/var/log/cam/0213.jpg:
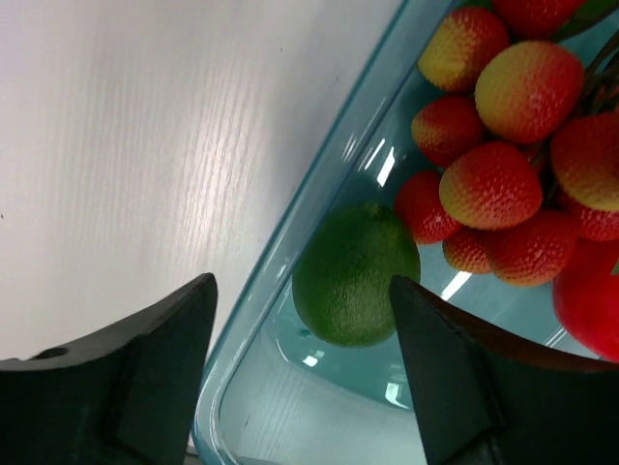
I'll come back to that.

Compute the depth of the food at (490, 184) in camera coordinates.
Around 0.151m
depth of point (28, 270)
Around 0.248m
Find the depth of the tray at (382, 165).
Around 0.222m
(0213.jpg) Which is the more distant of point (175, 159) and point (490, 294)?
Point (490, 294)
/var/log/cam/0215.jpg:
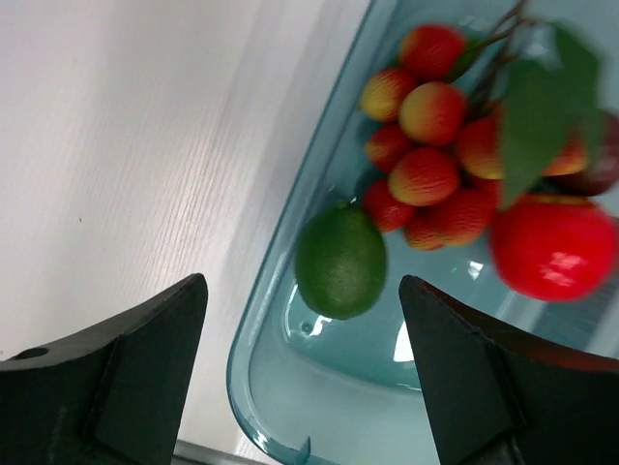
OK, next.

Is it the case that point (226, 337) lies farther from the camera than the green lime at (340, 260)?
Yep
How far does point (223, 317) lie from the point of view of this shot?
Around 0.318m
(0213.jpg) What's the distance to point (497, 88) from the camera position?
Around 0.147m
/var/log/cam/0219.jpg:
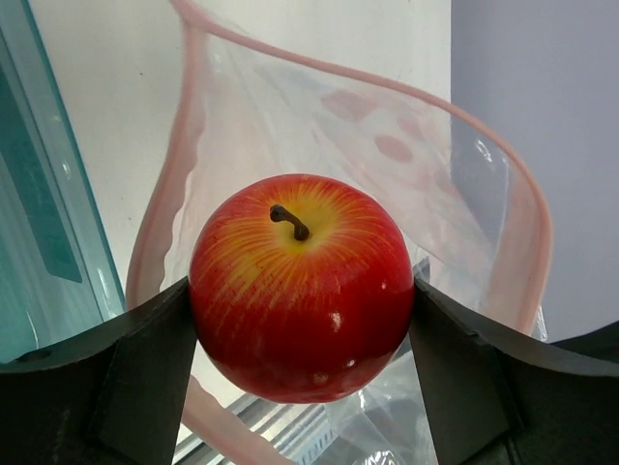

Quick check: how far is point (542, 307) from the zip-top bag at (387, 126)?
Around 0.509m
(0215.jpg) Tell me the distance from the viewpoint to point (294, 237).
Around 0.306m
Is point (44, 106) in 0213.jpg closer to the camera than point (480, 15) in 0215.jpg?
Yep
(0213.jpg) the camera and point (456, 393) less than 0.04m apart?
Nope
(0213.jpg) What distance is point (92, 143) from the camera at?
Around 0.216m
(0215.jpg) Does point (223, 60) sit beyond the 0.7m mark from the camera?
Nope
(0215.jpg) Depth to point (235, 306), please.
Around 0.316m
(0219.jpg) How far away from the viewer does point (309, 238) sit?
Around 0.117m
